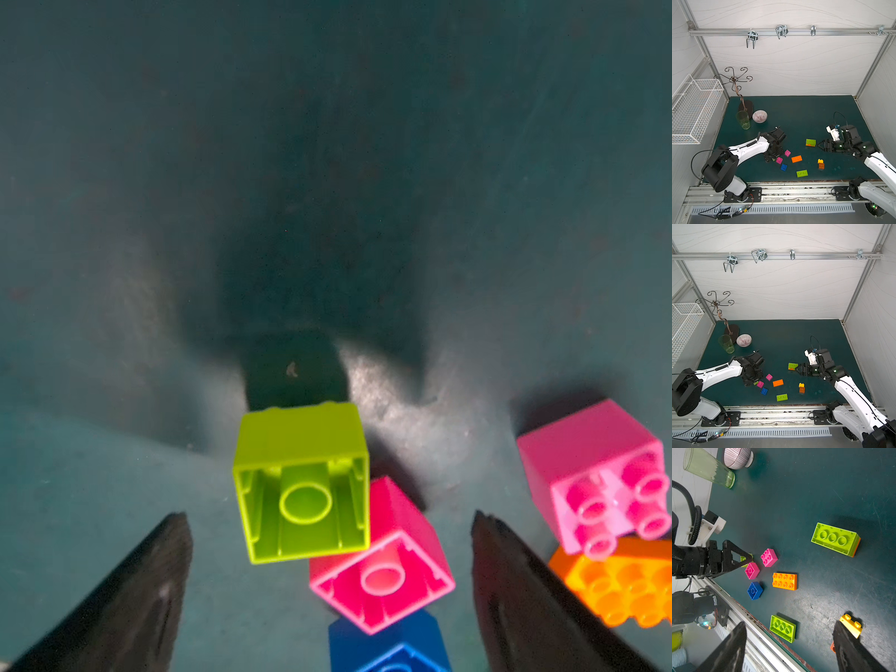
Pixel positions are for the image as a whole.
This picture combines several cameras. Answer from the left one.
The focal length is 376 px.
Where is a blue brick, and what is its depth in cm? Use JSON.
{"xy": [389, 645], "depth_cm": 12.0}
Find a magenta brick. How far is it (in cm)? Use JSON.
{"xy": [384, 570], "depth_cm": 11.2}
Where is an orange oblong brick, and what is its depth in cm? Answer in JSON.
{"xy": [640, 582], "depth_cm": 13.6}
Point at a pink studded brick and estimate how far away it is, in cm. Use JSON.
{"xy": [598, 465], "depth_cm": 10.2}
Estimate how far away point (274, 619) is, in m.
0.142
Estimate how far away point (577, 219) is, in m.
0.093
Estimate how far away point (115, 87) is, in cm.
7.4
